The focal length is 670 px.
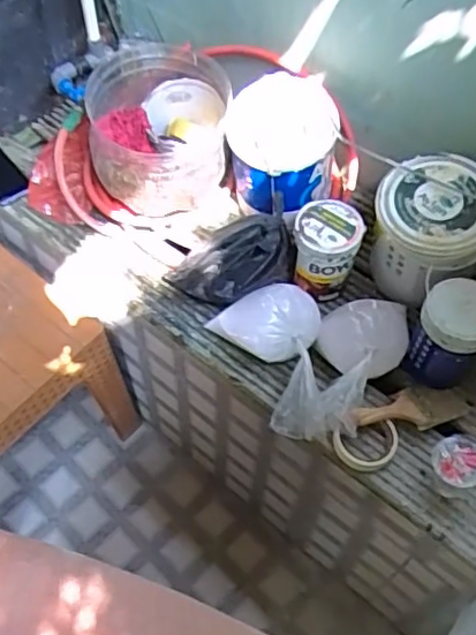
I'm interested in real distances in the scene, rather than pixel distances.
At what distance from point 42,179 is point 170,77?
31.0 centimetres

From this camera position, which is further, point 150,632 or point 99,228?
point 99,228

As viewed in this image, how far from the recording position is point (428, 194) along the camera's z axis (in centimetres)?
103.6

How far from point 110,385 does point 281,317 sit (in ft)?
1.59

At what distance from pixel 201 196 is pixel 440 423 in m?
0.56

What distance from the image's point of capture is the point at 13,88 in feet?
4.27

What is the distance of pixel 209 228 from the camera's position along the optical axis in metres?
1.26

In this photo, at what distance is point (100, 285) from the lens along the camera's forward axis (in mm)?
1219

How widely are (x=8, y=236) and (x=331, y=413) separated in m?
0.75

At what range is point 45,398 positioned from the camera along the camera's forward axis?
1.21 metres

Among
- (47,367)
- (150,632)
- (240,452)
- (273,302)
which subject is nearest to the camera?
(150,632)

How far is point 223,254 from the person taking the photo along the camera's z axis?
1.10m

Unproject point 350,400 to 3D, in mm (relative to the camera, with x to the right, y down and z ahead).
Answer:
(164, 120, 980)

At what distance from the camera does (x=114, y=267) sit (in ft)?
3.92

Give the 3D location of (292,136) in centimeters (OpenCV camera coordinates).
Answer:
(8.6, -28.9, 108.3)

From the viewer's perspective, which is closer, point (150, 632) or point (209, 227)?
point (150, 632)

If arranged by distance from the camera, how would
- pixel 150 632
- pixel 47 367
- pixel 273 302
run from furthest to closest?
pixel 47 367
pixel 273 302
pixel 150 632

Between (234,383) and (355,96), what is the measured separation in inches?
20.66

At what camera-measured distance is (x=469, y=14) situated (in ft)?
2.96

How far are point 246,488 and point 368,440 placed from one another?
513 mm

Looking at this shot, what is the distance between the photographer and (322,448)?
1044 millimetres

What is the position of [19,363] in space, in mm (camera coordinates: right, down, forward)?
(-391, 82, 1183)

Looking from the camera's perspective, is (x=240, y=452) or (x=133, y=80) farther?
(x=240, y=452)
